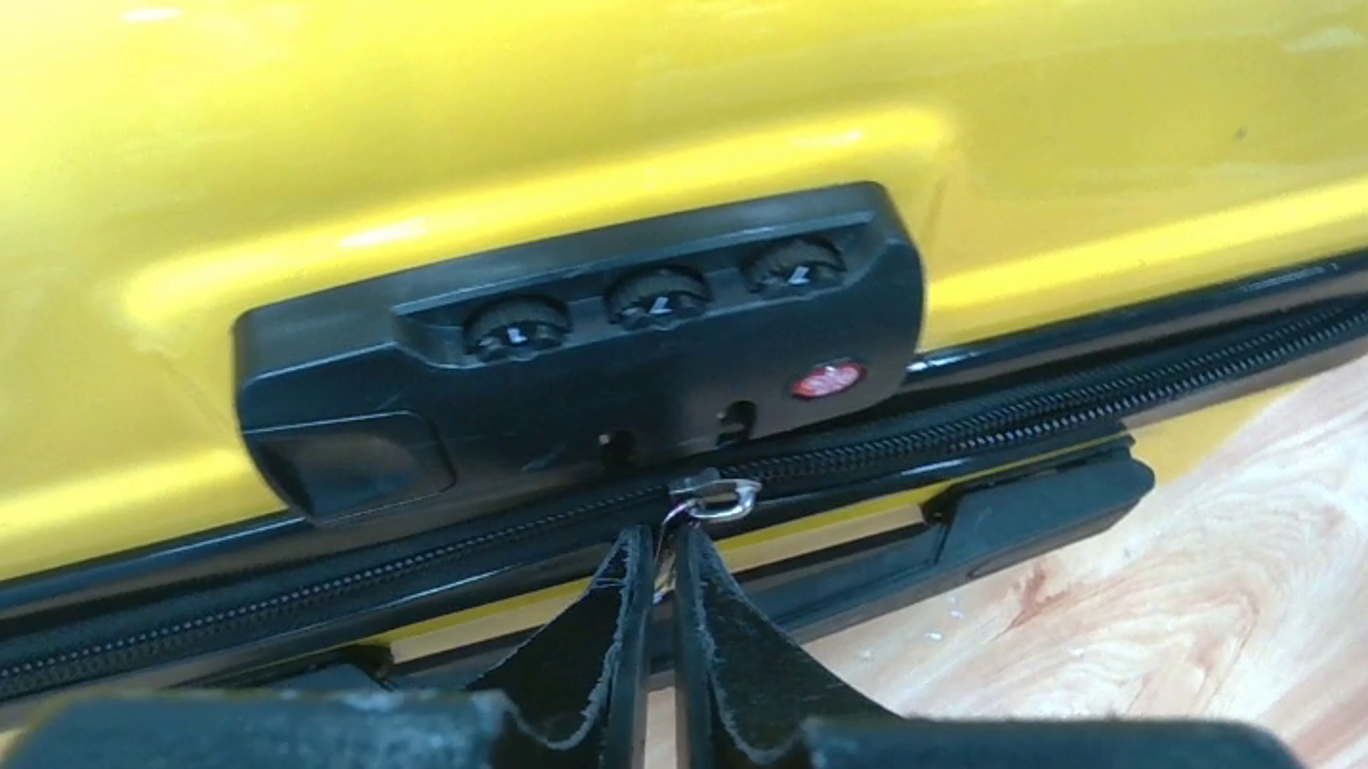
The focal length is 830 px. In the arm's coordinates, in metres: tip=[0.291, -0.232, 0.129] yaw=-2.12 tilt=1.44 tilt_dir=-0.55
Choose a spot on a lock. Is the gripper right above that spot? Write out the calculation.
Lock: at (590, 346)
Where the gripper would land: (661, 545)
Gap right in the picture ~ -0.005 m
Gap up in the picture ~ -0.007 m, after correcting for the viewing angle (in raw pixels, the point is above the landing spot)
Picture right, in the arm's axes = (cos(yaw), sin(yaw)) = (cos(-2.12), sin(-2.12)) = (-0.522, -0.853)
Picture up, in the arm's axes = (-sin(yaw), cos(yaw)) = (0.853, -0.522)
Move = gap right * picture right + gap up * picture up = -0.005 * (-0.522, -0.853) + (-0.007) * (0.853, -0.522) = (-0.003, 0.008) m
Goal = tip + move = (0.291, -0.232) + (-0.003, 0.008) = (0.288, -0.224) m
Length of the move = sqrt((-0.003)**2 + 0.008**2) = 0.009 m
Lined up (within 0.02 m)? 0.009 < 0.02, so yes
